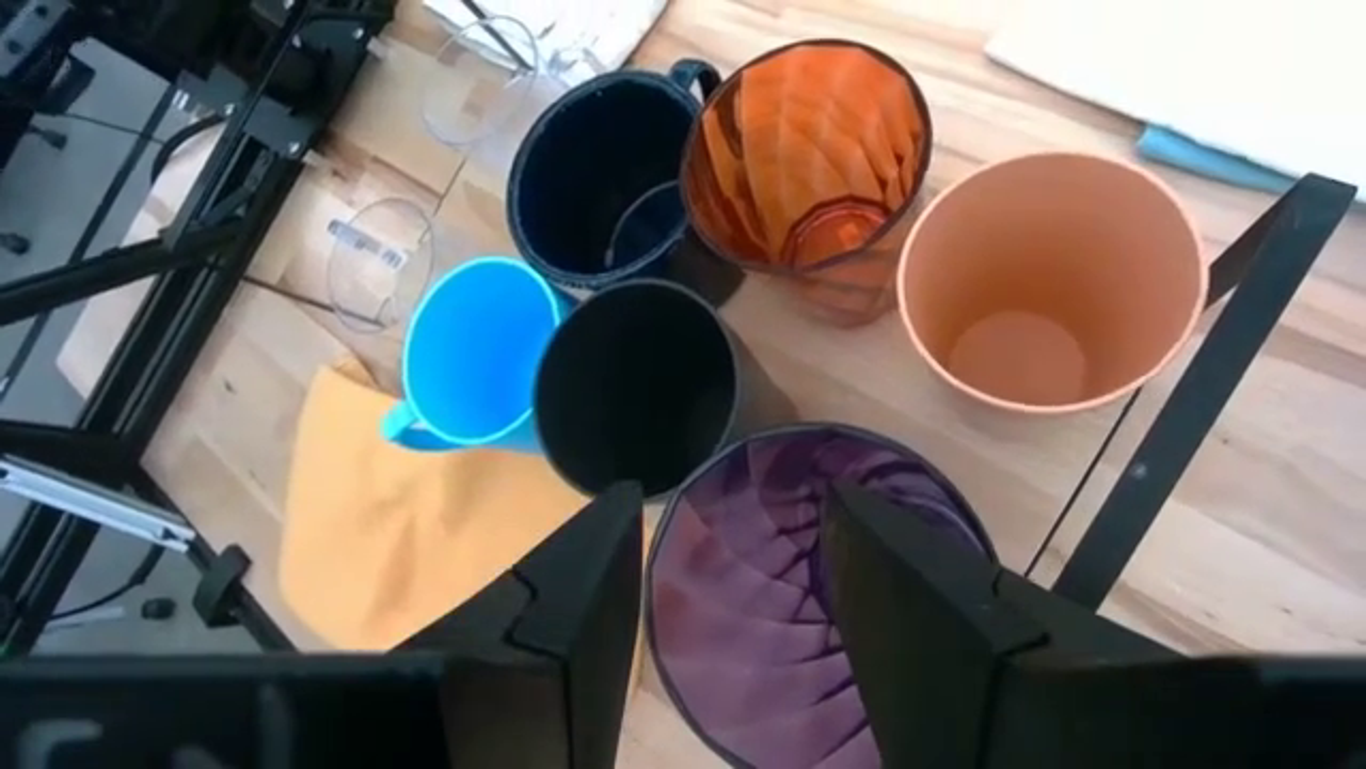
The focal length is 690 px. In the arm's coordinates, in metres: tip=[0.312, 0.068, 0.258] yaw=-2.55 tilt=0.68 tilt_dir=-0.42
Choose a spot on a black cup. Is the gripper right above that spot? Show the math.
Black cup: pixel (656, 391)
Where the gripper would land: (910, 524)
Error right in the picture ≈ -0.094 m
Error up in the picture ≈ 0.058 m
Picture right, in the arm's axes = (cos(yaw), sin(yaw)) = (cos(-2.55), sin(-2.55)) = (-0.830, -0.558)
Picture up, in the arm's axes = (-sin(yaw), cos(yaw)) = (0.558, -0.830)
Move = error right × picture right + error up × picture up = -0.094 × (-0.830, -0.558) + 0.058 × (0.558, -0.830) = (0.110, 0.004) m
New position = tip + move = (0.312, 0.068) + (0.110, 0.004) = (0.422, 0.072) m
Distance to move = √(0.110² + 0.004²) = 0.110 m
Lined up (within 0.02 m)? 0.110 ≥ 0.02, so no
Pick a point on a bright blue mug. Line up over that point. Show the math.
Bright blue mug: pixel (491, 312)
Where the gripper would land: (910, 524)
Error right in the picture ≈ -0.184 m
Error up in the picture ≈ 0.105 m
Picture right, in the arm's axes = (cos(yaw), sin(yaw)) = (cos(-2.55), sin(-2.55)) = (-0.830, -0.558)
Picture up, in the arm's axes = (-sin(yaw), cos(yaw)) = (0.558, -0.830)
Move = error right × picture right + error up × picture up = -0.184 × (-0.830, -0.558) + 0.105 × (0.558, -0.830) = (0.211, 0.016) m
New position = tip + move = (0.312, 0.068) + (0.211, 0.016) = (0.523, 0.084) m
Distance to move = √(0.211² + 0.016²) = 0.212 m
Lined up before the move (within 0.02 m)? 0.212 ≥ 0.02, so no
